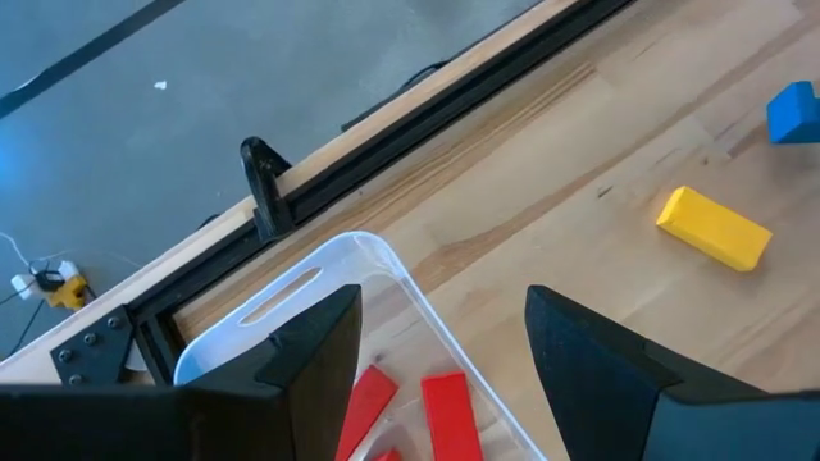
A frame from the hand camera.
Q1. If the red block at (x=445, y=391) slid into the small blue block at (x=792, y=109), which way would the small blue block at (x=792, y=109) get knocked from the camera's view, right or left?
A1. right

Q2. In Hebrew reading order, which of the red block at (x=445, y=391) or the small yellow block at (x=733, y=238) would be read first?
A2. the small yellow block

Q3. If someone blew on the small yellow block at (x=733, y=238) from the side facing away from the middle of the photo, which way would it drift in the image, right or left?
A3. left

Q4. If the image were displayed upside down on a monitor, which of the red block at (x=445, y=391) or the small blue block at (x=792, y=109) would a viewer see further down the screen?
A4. the small blue block

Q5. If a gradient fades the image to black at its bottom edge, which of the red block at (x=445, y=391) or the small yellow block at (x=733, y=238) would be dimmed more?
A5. the red block

